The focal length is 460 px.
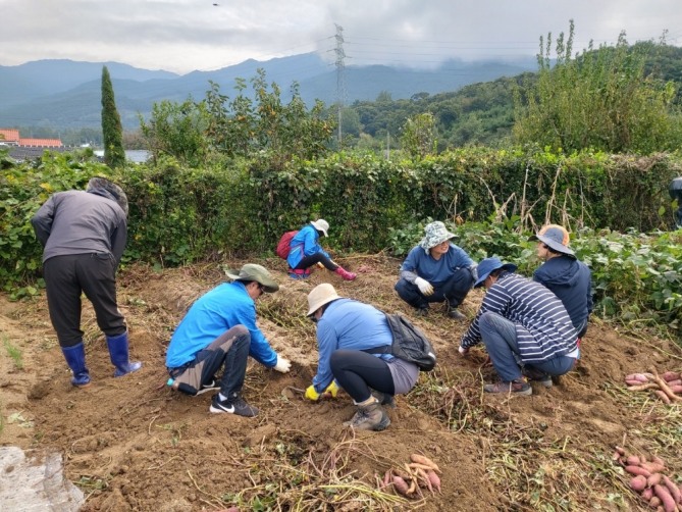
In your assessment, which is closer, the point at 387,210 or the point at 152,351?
the point at 152,351

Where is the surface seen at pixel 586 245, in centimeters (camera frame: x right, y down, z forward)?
(320, -14, 600)

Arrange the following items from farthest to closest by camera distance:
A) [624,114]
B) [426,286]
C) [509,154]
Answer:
1. [624,114]
2. [509,154]
3. [426,286]

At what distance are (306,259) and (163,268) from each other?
7.65ft

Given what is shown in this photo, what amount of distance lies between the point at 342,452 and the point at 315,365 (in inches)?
51.5

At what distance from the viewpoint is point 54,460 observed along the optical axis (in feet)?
9.71

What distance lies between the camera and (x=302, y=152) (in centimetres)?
1086

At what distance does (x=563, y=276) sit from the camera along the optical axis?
3941mm

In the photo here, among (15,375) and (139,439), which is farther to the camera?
(15,375)

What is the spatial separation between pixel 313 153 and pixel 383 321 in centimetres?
1003

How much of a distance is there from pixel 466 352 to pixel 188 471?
2683 millimetres

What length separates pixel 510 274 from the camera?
3827 mm

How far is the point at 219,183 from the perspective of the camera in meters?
7.36

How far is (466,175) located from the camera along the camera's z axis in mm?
8575

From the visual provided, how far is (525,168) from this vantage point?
8879 millimetres

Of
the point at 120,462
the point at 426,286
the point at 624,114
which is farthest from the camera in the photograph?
the point at 624,114

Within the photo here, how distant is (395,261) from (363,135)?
136 ft

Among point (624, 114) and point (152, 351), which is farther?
point (624, 114)

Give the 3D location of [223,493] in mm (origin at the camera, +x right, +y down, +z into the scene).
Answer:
(-651, 1315, 2563)

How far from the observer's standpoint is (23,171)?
647 centimetres

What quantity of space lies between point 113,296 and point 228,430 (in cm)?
160

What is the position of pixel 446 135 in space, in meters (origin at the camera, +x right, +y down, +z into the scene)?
(8.98, -10.34, 39.49)

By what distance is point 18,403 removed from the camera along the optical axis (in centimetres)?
366
